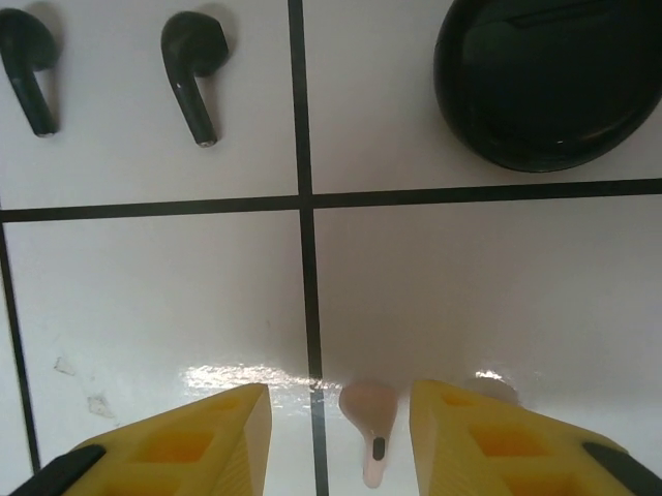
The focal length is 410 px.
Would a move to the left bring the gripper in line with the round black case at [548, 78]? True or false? false
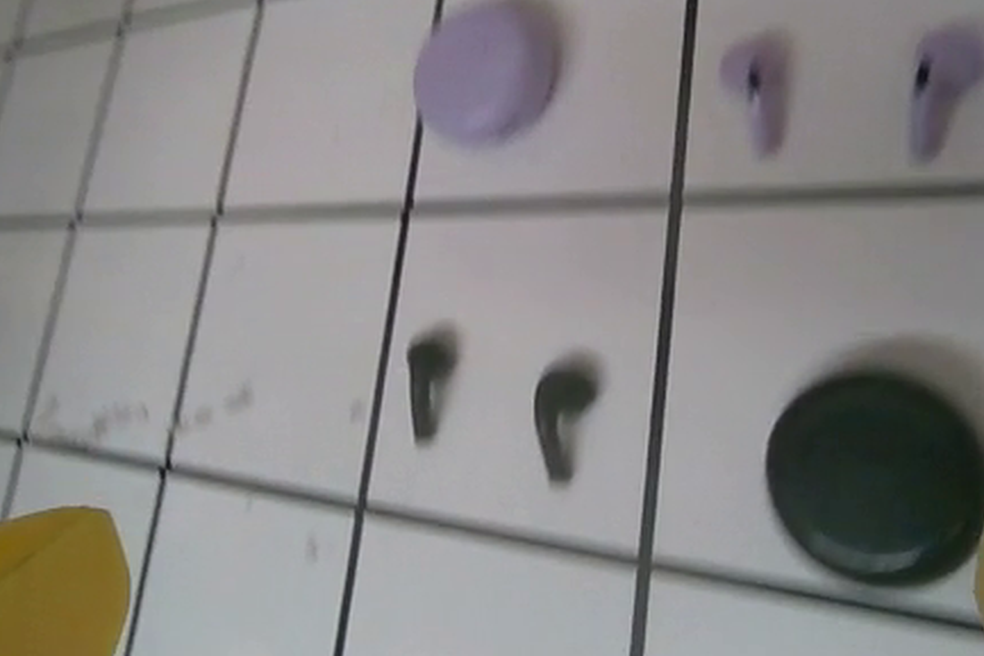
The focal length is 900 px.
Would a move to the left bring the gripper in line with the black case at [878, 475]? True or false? false
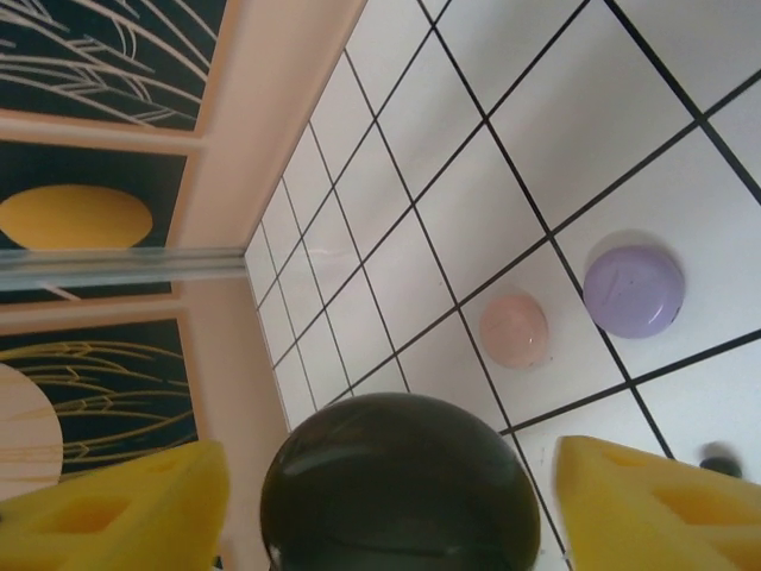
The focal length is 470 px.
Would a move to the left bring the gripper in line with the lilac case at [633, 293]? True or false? false
